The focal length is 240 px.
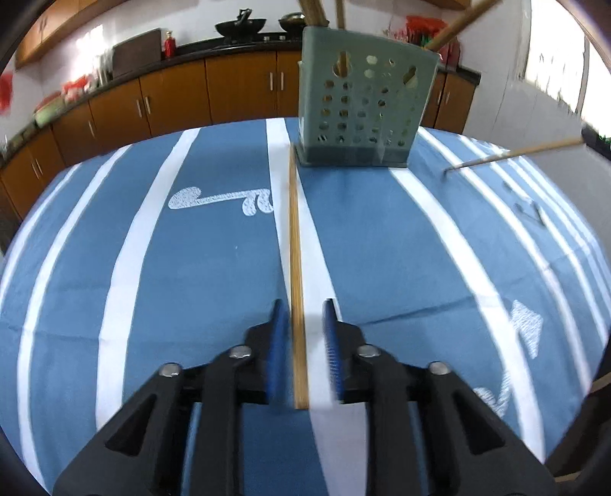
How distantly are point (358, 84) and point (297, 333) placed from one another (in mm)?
204

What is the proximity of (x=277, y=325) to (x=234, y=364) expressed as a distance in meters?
0.030

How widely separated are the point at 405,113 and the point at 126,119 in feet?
4.756

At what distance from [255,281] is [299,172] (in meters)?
0.129

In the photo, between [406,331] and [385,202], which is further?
[385,202]

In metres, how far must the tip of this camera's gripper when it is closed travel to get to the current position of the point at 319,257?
0.040

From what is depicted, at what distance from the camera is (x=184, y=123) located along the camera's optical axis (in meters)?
1.073

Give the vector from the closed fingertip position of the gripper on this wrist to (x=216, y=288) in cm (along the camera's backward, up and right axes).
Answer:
(-0.6, 1.0, -5.4)

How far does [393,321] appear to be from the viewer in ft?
0.417

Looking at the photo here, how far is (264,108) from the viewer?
1.148 m

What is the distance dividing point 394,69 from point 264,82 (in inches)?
46.29

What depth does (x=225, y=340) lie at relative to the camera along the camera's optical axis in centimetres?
11.6

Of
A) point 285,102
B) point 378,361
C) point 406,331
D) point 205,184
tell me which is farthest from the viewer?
point 285,102

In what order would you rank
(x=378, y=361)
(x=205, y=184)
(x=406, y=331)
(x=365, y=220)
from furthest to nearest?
(x=205, y=184) → (x=365, y=220) → (x=406, y=331) → (x=378, y=361)

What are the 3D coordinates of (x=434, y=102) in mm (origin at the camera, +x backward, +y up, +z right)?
(-1266, 1045, 934)

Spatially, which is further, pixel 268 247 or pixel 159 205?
pixel 159 205

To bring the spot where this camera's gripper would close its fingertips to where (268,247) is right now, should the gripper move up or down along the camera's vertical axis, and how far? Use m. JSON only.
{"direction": "up", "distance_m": 0.035}

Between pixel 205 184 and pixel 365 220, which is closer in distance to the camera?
pixel 365 220

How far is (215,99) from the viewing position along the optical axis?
1024 mm

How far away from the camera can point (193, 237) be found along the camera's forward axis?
16.4 centimetres

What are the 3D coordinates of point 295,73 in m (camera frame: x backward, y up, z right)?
(-1.026, 0.944, -0.049)

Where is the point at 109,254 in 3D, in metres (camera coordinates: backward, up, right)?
(-0.146, -0.006, -0.163)

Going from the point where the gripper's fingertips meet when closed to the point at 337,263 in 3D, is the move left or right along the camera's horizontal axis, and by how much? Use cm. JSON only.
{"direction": "right", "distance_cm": 2.2}

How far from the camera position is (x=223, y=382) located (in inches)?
2.38

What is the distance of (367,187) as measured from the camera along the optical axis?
21.4 cm

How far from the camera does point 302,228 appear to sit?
17.3 centimetres

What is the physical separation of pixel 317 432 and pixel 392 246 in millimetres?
133
